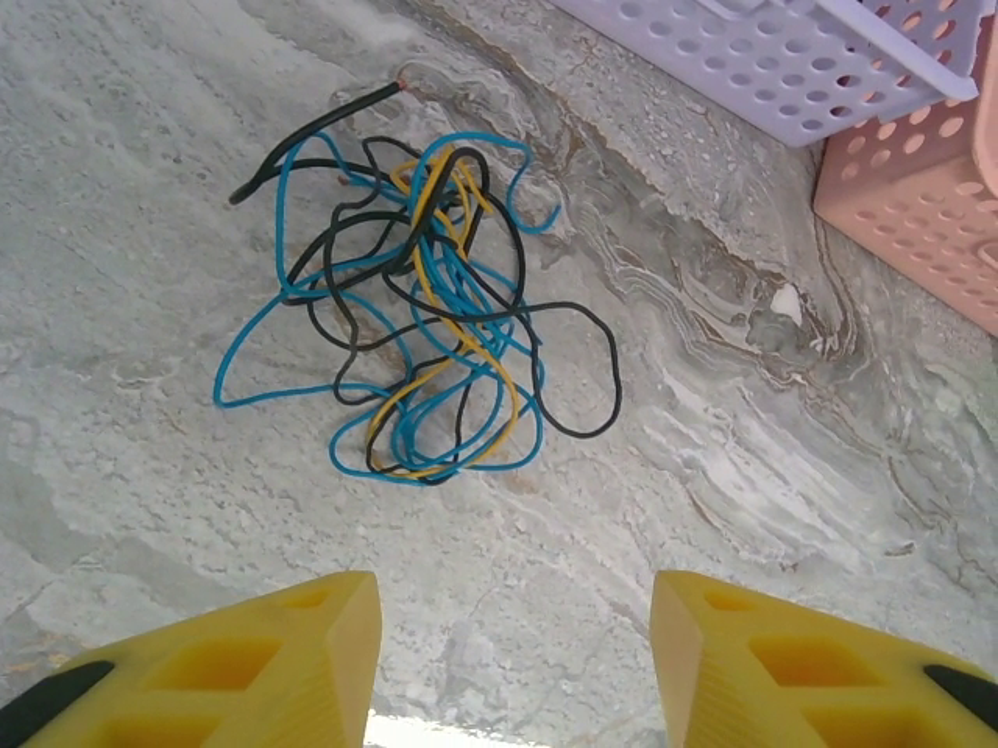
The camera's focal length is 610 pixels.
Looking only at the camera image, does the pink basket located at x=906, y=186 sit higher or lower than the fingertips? higher
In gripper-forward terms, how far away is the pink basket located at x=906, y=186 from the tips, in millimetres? 203 mm
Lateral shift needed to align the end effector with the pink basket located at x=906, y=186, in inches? right 6.6 in
